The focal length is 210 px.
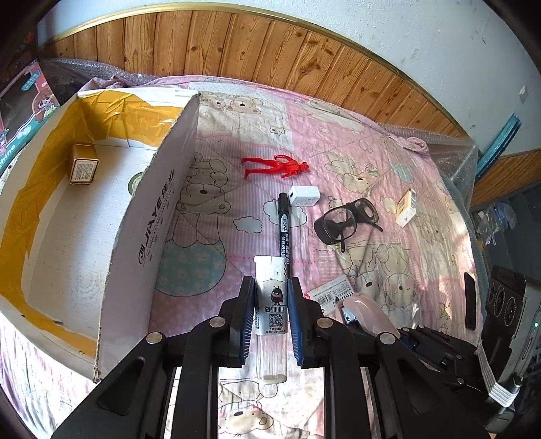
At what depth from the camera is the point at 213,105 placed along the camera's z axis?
39.1 cm

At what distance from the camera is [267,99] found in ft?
1.504

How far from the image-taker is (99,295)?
0.590 feet

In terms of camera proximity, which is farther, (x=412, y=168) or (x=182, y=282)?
(x=412, y=168)

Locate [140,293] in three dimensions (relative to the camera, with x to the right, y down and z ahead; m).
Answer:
(-0.120, 0.060, 0.158)

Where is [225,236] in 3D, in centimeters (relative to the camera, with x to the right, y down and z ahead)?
(-5.9, 1.0, 26.8)

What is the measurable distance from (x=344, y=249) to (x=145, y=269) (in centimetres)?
26.4

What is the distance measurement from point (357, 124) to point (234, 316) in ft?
2.137

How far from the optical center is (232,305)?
0.095 metres

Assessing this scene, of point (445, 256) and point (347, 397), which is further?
point (445, 256)

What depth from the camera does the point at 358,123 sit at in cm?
55.1

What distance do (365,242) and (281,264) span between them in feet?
0.830

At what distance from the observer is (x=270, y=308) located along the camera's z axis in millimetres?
114

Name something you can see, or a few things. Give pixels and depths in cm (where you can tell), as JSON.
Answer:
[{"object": "box", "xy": [148, 216], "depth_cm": 16.1}, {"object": "clear tube", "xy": [272, 310]}]

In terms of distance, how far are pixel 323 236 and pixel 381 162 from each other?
33.5 cm

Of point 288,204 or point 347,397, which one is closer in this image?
point 347,397

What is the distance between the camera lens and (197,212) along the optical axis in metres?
0.273

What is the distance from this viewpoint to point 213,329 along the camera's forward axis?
2.95 inches
